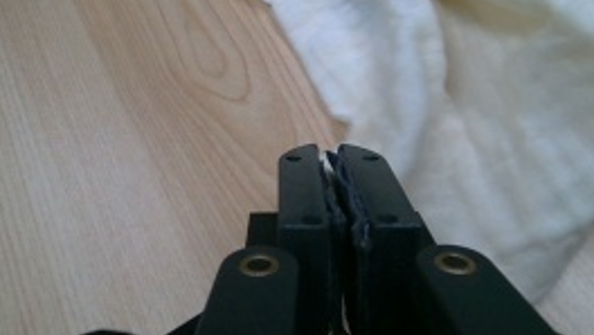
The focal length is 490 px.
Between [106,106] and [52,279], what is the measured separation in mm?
59

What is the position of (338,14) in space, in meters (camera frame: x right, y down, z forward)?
(0.015, -0.055, 0.173)

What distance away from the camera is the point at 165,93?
0.17 metres

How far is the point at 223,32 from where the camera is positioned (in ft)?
0.57

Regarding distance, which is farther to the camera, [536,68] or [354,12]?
[354,12]

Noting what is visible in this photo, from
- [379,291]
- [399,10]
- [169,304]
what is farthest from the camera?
[399,10]

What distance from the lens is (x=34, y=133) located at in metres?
0.16

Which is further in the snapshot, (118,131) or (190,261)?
(118,131)

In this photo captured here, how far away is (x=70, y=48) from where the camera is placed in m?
0.18

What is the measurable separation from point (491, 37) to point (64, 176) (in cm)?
14.3

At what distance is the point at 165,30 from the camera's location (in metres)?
0.18

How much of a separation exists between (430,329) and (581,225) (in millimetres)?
88

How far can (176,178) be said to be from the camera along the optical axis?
151mm

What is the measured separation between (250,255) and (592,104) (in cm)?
11.6

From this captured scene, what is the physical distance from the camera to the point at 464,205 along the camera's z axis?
0.12 m

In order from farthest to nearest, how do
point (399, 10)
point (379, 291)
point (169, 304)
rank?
point (399, 10), point (169, 304), point (379, 291)

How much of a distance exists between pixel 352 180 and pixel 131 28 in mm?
129

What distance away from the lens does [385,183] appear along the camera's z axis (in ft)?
0.29

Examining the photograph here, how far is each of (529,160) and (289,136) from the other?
7.0cm

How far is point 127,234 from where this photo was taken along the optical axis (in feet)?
0.48

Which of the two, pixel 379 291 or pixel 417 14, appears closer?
pixel 379 291

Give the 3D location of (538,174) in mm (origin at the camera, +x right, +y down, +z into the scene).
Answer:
(67, 2, 136)

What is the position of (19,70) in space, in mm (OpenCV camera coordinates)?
(-103, -36, 178)
